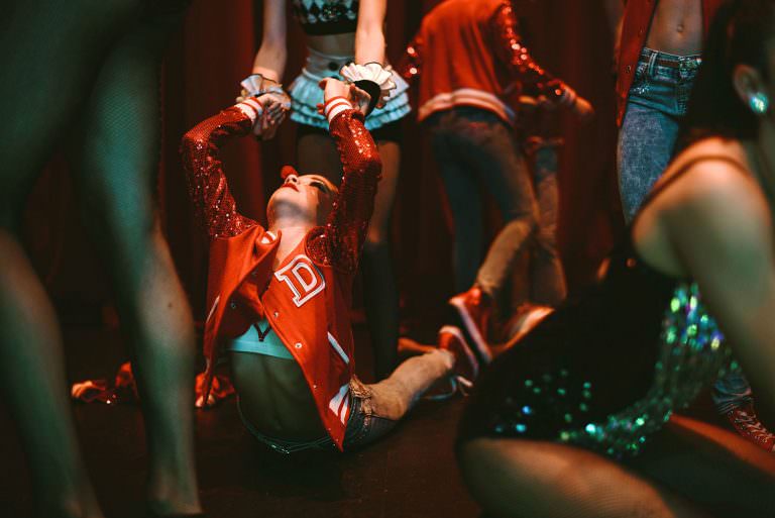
Q: Give me the width of the red jacket with white stripe at <300, 277>, please. Report lengths in metres. Format: JSON
A: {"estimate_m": 0.40}
Q: What is the longest dimension of the blue jeans at <656, 154>? Report lengths in metres. Format: JSON
A: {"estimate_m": 0.94}
